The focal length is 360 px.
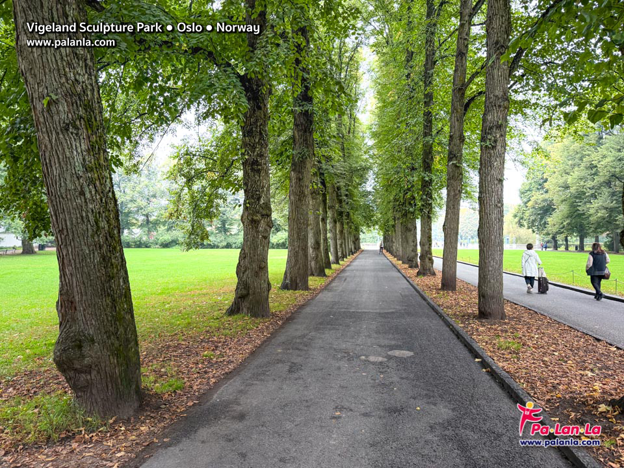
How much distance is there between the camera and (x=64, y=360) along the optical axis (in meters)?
3.77

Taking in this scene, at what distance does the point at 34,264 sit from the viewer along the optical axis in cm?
2991

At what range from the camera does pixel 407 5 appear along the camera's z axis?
13.0 m

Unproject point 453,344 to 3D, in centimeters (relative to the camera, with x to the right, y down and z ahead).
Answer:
(264, 206, 672)

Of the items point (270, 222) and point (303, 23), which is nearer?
point (303, 23)

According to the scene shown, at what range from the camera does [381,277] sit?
19391mm

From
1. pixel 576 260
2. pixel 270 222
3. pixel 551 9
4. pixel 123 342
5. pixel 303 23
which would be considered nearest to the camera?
pixel 551 9

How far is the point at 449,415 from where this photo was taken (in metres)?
3.94

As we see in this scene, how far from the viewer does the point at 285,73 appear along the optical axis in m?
8.28

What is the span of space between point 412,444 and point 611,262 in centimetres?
3074

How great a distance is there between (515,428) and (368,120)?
3496 cm

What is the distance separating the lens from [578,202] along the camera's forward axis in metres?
46.8

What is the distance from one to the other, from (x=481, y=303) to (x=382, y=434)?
578cm

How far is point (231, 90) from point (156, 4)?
2.13 m

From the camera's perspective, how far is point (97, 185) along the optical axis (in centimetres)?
385

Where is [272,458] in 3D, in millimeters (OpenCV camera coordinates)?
(-346, 1973, 3164)

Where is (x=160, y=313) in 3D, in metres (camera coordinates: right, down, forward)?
(-4.43, 2.33, 10.55)

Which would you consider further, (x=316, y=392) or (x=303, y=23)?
(x=303, y=23)

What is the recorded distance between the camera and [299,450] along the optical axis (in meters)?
3.29

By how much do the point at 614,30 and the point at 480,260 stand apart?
553 centimetres

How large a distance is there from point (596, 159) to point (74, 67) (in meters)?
54.4

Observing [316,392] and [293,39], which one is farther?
[293,39]

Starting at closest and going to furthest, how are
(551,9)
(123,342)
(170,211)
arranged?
1. (551,9)
2. (123,342)
3. (170,211)
